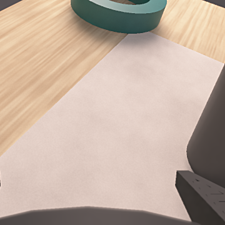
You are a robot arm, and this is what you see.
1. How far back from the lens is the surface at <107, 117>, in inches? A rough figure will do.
I'd say 8 inches.
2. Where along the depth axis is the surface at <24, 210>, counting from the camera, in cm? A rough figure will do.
About 14 centimeters from the camera.
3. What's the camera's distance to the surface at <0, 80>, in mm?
Around 199 millimeters.
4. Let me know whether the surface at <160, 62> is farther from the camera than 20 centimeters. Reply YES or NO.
YES
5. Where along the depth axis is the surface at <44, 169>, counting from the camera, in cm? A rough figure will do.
Somewhere near 15 centimeters.
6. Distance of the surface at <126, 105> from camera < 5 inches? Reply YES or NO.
NO
